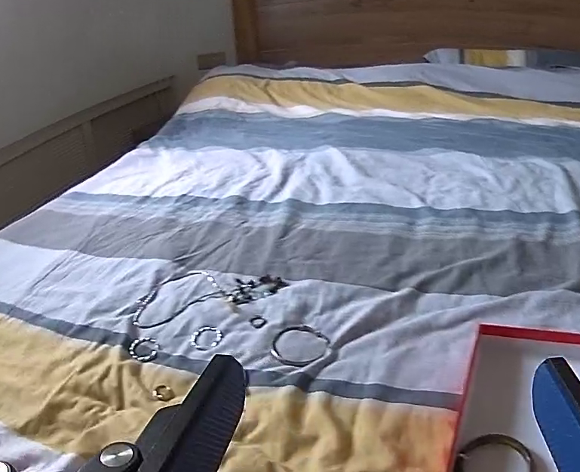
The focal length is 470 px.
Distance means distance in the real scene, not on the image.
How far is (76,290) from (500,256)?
27.06 inches

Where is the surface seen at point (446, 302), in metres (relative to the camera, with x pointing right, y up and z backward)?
(0.203, -0.088, -0.581)

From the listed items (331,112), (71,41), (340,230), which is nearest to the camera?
(340,230)

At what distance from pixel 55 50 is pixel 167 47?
78.0 cm

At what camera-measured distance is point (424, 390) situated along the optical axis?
1.519 feet

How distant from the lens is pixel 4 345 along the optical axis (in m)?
0.613

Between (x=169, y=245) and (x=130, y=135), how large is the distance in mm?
1573

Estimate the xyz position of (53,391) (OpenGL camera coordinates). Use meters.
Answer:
(-0.316, -0.193, -0.523)

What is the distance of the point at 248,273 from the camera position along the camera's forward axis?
71.3 centimetres

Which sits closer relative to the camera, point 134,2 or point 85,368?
point 85,368

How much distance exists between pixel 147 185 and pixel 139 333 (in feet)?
1.962

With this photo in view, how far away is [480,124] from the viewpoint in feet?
4.136

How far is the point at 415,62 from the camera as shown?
1.846 metres

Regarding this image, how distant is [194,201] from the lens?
0.995 metres

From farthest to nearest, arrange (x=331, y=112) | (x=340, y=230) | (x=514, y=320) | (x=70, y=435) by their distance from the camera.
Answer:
(x=331, y=112)
(x=340, y=230)
(x=514, y=320)
(x=70, y=435)

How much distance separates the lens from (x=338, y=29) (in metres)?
1.915

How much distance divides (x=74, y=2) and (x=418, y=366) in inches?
77.71

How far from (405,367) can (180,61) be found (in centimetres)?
226.2

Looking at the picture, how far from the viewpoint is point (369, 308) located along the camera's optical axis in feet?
1.968

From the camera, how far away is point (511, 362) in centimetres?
46.6

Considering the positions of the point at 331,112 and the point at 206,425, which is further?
the point at 331,112

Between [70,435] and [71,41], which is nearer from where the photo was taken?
[70,435]

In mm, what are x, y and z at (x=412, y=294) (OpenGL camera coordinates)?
(164, -80, -607)
